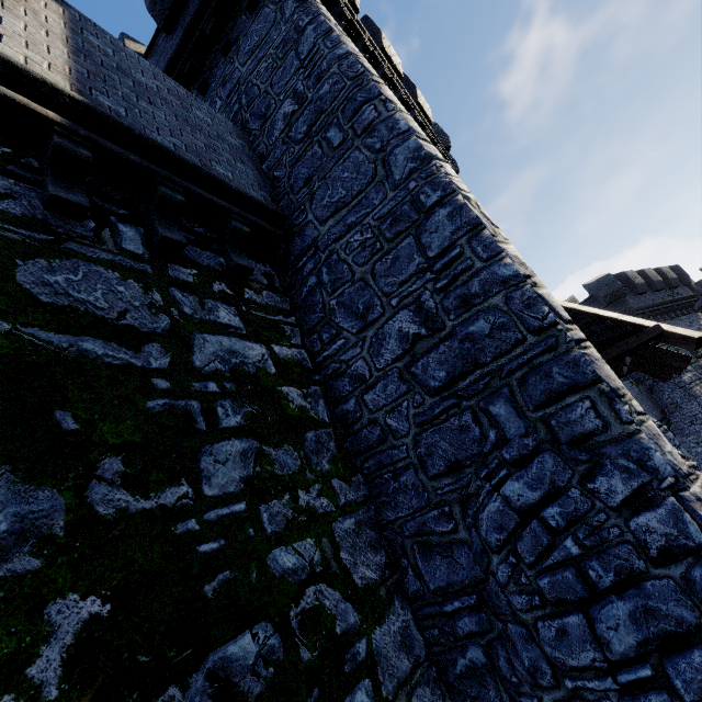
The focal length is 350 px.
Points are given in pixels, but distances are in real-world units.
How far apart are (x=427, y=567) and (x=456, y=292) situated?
312cm

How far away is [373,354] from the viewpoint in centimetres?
467

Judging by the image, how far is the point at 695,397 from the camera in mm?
20672

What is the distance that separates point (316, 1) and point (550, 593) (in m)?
9.84

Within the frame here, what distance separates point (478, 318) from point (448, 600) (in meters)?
3.04

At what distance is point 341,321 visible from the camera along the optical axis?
199 inches

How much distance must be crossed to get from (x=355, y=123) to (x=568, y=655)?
6.66 m

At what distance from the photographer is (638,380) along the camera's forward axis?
22672mm

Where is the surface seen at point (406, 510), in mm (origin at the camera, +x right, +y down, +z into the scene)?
(652, 1877, 4129)

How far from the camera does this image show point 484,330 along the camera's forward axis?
3.84 metres

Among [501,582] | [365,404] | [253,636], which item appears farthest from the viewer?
[365,404]

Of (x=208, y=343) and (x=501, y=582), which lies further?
(x=208, y=343)

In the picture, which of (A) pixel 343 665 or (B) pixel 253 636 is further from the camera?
(A) pixel 343 665

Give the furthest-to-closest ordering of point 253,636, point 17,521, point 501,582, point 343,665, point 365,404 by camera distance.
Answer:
point 365,404 → point 501,582 → point 343,665 → point 253,636 → point 17,521

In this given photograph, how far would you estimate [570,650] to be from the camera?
2811 millimetres

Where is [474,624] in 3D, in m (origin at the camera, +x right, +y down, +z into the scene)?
(1.25, 2.77, 3.55)

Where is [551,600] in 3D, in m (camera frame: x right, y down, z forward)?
(1.68, 2.09, 2.94)

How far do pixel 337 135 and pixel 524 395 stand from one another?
15.8 ft

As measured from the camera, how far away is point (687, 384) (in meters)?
21.0

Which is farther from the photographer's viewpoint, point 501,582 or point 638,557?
point 501,582

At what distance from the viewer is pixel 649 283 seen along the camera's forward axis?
25078mm

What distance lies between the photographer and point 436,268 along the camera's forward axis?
4.28 m

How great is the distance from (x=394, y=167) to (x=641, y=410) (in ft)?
13.3
